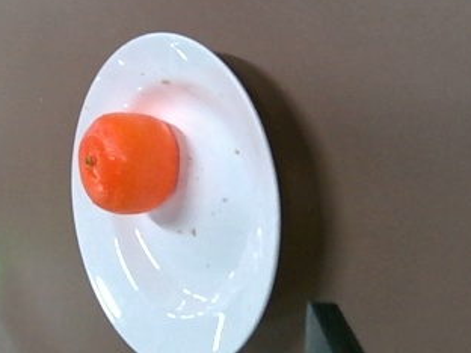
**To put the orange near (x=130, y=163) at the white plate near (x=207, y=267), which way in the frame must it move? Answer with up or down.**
Down.

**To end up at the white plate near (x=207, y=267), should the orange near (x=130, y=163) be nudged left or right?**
Right.

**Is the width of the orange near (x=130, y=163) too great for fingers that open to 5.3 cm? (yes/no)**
Yes.

